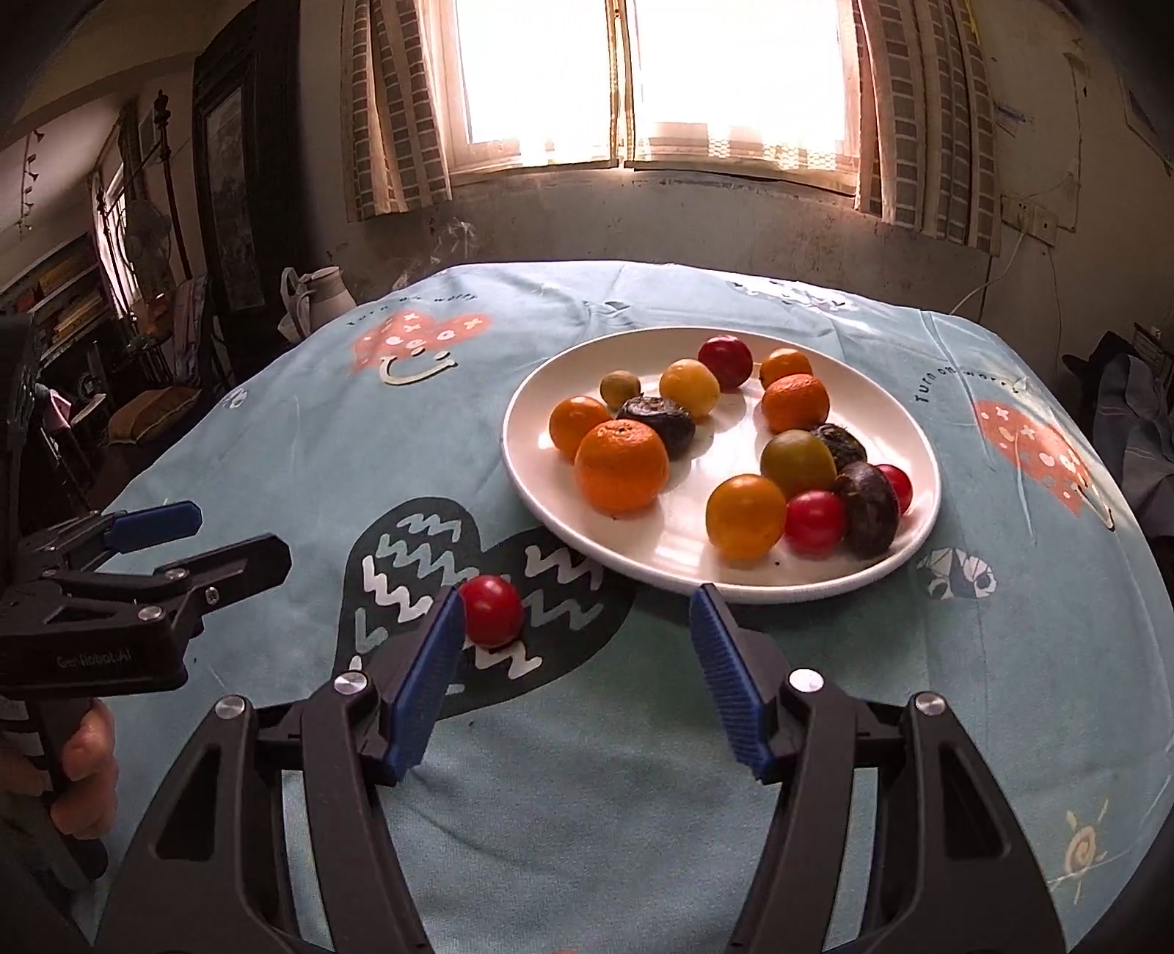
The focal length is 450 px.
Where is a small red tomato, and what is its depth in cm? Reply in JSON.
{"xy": [495, 614], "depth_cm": 17.0}
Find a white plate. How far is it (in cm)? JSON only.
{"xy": [662, 548], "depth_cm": 20.5}
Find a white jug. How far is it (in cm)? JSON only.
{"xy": [315, 299], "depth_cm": 85.3}
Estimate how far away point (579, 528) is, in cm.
21.3
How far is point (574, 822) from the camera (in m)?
0.122
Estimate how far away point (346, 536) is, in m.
0.228
